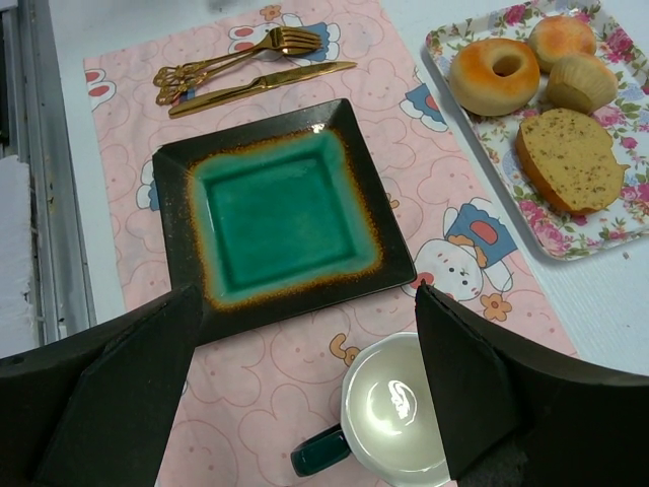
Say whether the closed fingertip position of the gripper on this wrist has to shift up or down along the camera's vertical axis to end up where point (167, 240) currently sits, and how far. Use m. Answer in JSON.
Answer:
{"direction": "up", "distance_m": 0.024}

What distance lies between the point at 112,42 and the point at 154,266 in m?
0.308

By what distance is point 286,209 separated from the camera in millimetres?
381

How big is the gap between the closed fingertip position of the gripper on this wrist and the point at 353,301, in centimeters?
20.4

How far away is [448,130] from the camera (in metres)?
0.415

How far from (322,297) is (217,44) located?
13.43 inches

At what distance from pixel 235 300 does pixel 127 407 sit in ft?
0.834

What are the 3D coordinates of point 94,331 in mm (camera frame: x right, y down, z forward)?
(-57, 20, 97)

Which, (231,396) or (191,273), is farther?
(191,273)

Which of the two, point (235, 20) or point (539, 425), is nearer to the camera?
point (539, 425)

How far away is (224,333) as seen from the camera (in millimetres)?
328

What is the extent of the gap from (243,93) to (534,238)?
1.108ft

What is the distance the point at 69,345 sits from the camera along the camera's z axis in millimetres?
88

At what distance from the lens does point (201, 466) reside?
0.314 m

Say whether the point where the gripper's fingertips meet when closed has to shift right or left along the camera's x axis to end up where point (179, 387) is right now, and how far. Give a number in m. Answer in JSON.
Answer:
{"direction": "left", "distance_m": 0.041}

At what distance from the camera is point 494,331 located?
0.099 meters

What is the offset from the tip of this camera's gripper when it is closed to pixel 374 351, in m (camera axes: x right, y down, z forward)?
(0.037, 0.047, 0.097)

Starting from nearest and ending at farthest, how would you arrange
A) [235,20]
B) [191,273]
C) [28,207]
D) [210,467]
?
1. [210,467]
2. [191,273]
3. [28,207]
4. [235,20]

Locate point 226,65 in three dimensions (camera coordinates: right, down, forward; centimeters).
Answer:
(-11.2, -20.9, 44.8)

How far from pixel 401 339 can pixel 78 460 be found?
0.189 meters

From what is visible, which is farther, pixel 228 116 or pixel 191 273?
pixel 228 116

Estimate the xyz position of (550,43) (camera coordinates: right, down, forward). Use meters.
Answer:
(0.235, -0.215, 0.409)

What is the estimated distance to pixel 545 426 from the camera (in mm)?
64

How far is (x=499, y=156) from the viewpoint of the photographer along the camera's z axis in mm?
401

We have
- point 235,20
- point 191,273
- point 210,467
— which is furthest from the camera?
point 235,20

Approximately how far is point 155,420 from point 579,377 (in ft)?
0.342

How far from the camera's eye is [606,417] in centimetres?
5.1
